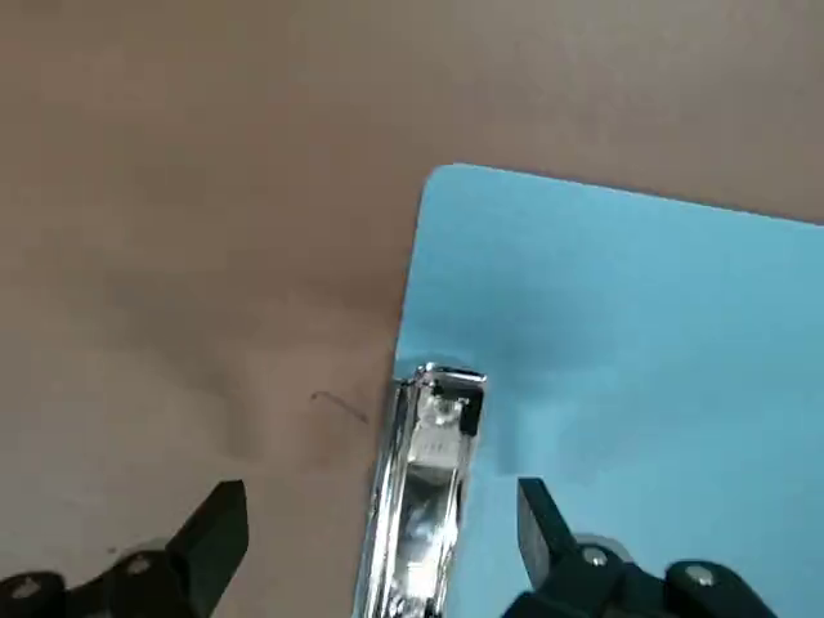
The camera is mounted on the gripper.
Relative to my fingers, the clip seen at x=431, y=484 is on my right.
